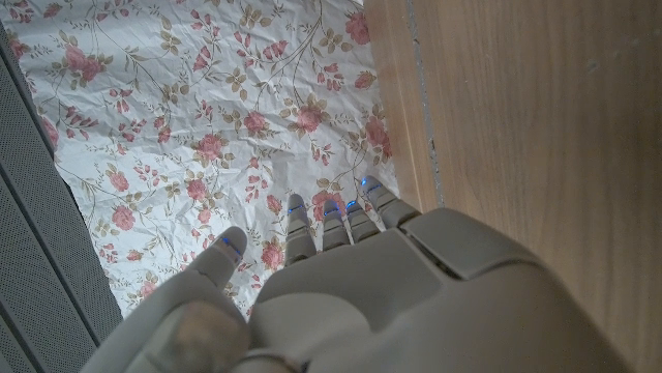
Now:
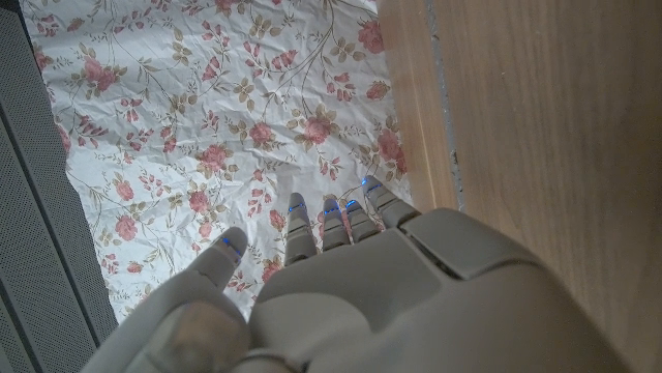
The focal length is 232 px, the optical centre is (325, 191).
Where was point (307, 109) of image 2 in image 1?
[299, 98]
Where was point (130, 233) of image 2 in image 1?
[128, 223]
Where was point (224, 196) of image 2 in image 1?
[222, 183]
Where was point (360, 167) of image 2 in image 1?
[350, 152]
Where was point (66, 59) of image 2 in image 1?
[45, 47]
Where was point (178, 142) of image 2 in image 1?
[172, 132]
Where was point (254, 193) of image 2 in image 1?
[251, 179]
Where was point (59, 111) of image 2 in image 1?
[42, 102]
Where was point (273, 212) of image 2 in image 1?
[270, 197]
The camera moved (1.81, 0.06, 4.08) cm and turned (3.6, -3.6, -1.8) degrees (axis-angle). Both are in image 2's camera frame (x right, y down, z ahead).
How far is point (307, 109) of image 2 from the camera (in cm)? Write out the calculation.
Same point in image 1: (299, 98)
Lens distortion: small, but non-square pixels can throw off triangulation
Depth by eye ≈ 49.0 cm
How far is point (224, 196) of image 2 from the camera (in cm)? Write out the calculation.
Same point in image 1: (222, 183)
Lens distortion: small
Corrected for the turn = (222, 183) rotated by (-3.6, 3.6, 1.8) degrees = (239, 195)
Shift in x = 239 - 224 = 15 px
Pixels from centre = 239 - 325 = -86 px
Depth = (focal length * move right - pixels from centre * move ahead) / shift = (232 * 1.81 - (-86) * 4.08) / 15 = (419.92 - (-350.88)) / 15 = 770.8 / 15 = 51.4 cm
